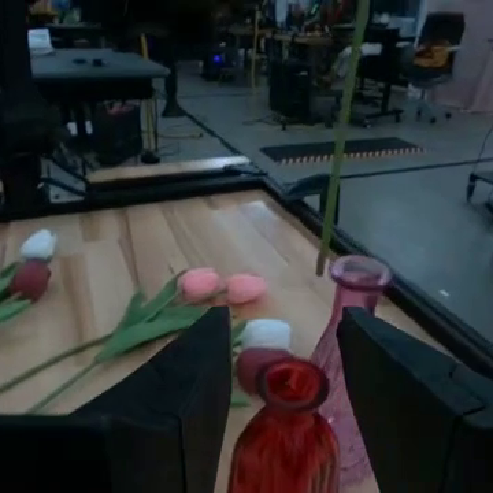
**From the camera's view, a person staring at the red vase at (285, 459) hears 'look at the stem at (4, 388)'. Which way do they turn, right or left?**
Left

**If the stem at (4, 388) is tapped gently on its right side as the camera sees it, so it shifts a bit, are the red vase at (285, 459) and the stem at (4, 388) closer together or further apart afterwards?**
Further apart

